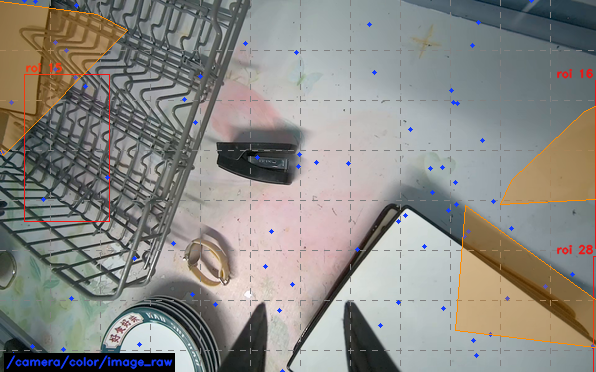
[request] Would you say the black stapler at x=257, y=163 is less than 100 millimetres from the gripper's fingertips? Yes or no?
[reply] No
